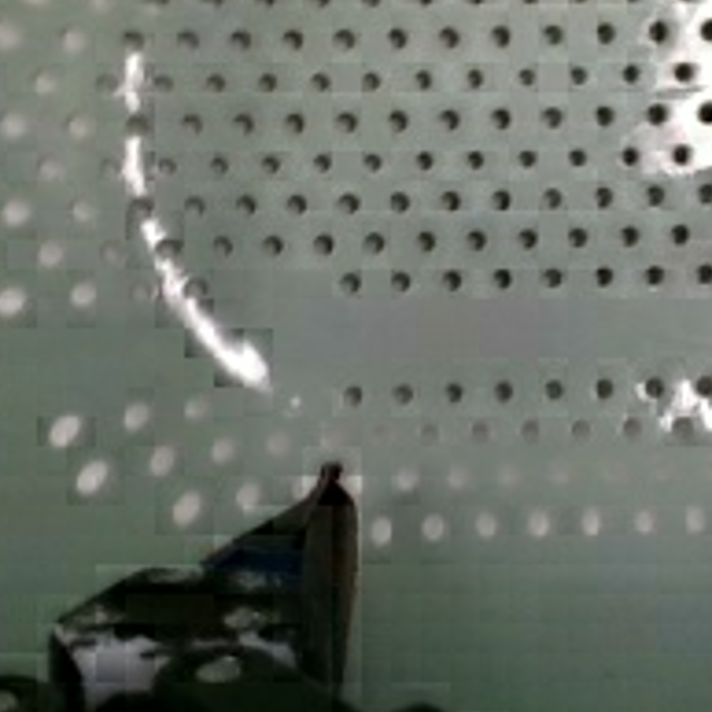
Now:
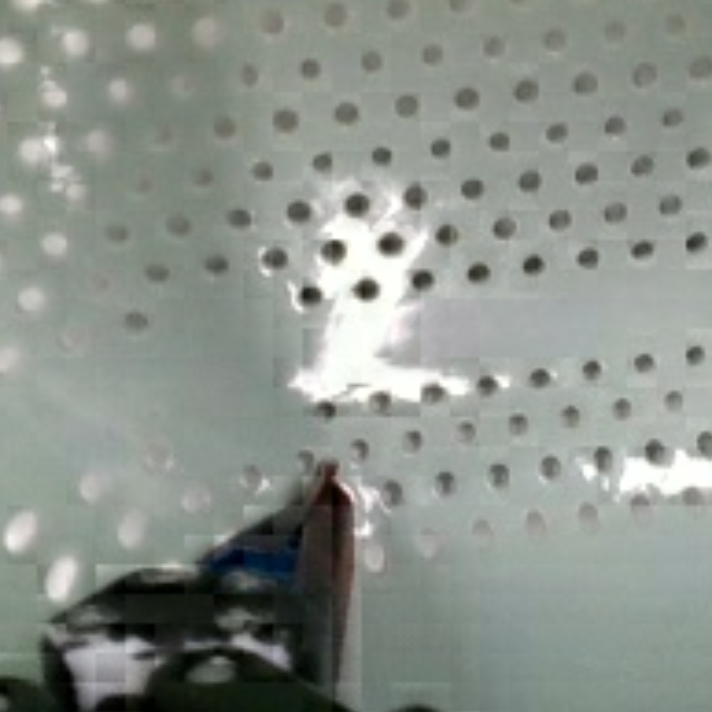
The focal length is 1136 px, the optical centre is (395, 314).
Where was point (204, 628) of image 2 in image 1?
on the gripper
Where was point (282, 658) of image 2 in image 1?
on the gripper
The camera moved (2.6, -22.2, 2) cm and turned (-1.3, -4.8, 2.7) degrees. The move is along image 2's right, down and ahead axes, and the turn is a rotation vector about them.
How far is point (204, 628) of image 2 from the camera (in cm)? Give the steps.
Same point in image 1: it moves with the camera, so can't triangulate
Depth by eye ≈ 11.2 cm
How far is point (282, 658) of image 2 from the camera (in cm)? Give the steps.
Same point in image 1: it moves with the camera, so can't triangulate
Depth by eye ≈ 10.9 cm
